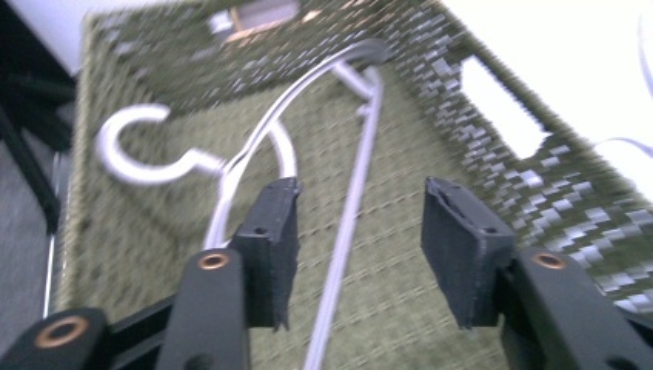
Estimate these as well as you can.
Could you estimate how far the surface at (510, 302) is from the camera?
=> 6.8 centimeters
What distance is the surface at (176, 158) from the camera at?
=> 32.6 centimeters
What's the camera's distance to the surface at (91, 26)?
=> 25.9 centimeters
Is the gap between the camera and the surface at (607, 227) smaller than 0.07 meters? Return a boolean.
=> false
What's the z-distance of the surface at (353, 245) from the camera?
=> 26.4 centimeters
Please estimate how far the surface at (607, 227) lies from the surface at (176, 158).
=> 33.3 centimeters
